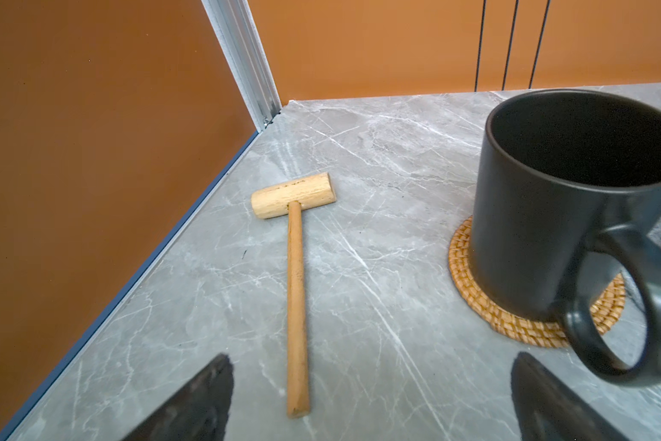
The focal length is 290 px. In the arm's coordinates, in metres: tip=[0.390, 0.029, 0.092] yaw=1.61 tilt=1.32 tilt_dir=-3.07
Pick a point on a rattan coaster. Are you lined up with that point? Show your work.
Rattan coaster: at (535, 333)
Spot straight below the gripper: (388, 439)
Gap right in the image ≈ 0.088 m
Gap up in the image ≈ 0.043 m
Image right, in the arm's axes = (cos(yaw), sin(yaw)) = (cos(1.61), sin(1.61)) = (-0.039, 0.999)
Image up, in the arm's axes = (-sin(yaw), cos(yaw)) = (-0.999, -0.039)
Move = gap right × image right + gap up × image up = 0.088 × (-0.039, 0.999) + 0.043 × (-0.999, -0.039) = (-0.046, 0.086) m
Goal = tip + move = (0.390, 0.029) + (-0.046, 0.086) = (0.344, 0.115) m
Length of the move = √((-0.046)² + 0.086²) = 0.098 m
Lined up (within 0.02 m)? 0.098 ≥ 0.02, so no
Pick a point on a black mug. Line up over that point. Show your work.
Black mug: at (589, 160)
Spot straight below the gripper: (388, 439)
Gap right in the image ≈ 0.128 m
Gap up in the image ≈ 0.104 m
Image right, in the arm's axes = (cos(yaw), sin(yaw)) = (cos(1.61), sin(1.61)) = (-0.039, 0.999)
Image up, in the arm's axes = (-sin(yaw), cos(yaw)) = (-0.999, -0.039)
Move = gap right × image right + gap up × image up = 0.128 × (-0.039, 0.999) + 0.104 × (-0.999, -0.039) = (-0.109, 0.124) m
Goal = tip + move = (0.390, 0.029) + (-0.109, 0.124) = (0.281, 0.153) m
Length of the move = √((-0.109)² + 0.124²) = 0.165 m
Lined up to begin with (within 0.02 m)? 0.165 ≥ 0.02, so no
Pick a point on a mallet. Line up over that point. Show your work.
Mallet: at (302, 194)
Spot straight below the gripper: (388, 439)
Gap right in the image ≈ -0.069 m
Gap up in the image ≈ 0.166 m
Image right, in the arm's axes = (cos(yaw), sin(yaw)) = (cos(1.61), sin(1.61)) = (-0.039, 0.999)
Image up, in the arm's axes = (-sin(yaw), cos(yaw)) = (-0.999, -0.039)
Move = gap right × image right + gap up × image up = -0.069 × (-0.039, 0.999) + 0.166 × (-0.999, -0.039) = (-0.163, -0.075) m
Goal = tip + move = (0.390, 0.029) + (-0.163, -0.075) = (0.227, -0.046) m
Length of the move = √((-0.163)² + (-0.075)²) = 0.179 m
Lined up to begin with (within 0.02 m)? 0.179 ≥ 0.02, so no
